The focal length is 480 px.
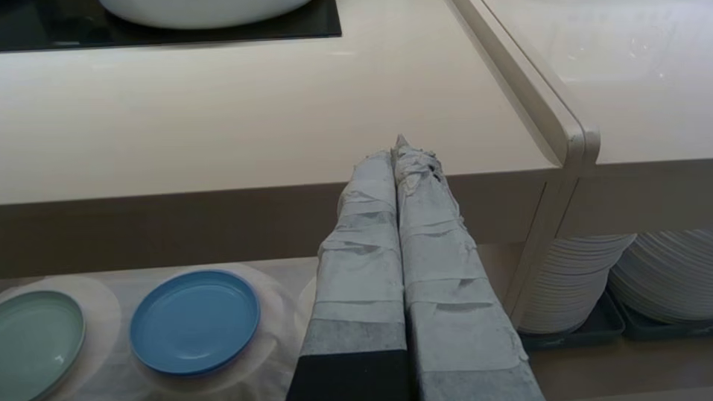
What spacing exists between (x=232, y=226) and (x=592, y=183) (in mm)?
309

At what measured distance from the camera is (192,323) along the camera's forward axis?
73.5 centimetres

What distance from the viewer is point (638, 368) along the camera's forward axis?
771 millimetres

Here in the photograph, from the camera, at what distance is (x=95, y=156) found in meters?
0.40

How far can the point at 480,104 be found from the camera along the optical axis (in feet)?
1.50

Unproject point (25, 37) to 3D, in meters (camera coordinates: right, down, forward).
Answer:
(-0.404, -0.198, 0.563)

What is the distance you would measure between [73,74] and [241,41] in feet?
0.60

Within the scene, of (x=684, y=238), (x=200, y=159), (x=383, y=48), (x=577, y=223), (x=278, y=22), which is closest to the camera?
(x=200, y=159)

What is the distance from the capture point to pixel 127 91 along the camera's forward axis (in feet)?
1.56

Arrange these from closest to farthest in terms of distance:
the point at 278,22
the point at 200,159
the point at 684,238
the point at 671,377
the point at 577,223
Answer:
1. the point at 200,159
2. the point at 577,223
3. the point at 278,22
4. the point at 684,238
5. the point at 671,377

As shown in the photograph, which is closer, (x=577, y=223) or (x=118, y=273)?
(x=577, y=223)

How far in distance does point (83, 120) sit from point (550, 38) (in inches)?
20.57

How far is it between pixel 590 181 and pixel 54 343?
75.9 centimetres

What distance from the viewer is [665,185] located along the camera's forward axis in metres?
0.42

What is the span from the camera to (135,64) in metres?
0.52

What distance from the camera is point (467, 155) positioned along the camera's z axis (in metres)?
0.40

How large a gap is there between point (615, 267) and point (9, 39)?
37.66 inches

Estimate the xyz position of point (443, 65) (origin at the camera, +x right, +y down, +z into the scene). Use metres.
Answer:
(0.094, -0.147, 0.516)

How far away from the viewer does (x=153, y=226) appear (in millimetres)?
388

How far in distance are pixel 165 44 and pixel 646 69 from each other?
54.6 cm

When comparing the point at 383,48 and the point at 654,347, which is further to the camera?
the point at 654,347

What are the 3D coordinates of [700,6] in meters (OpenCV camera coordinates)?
(0.475, -0.268, 0.644)

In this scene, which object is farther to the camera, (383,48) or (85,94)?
(383,48)
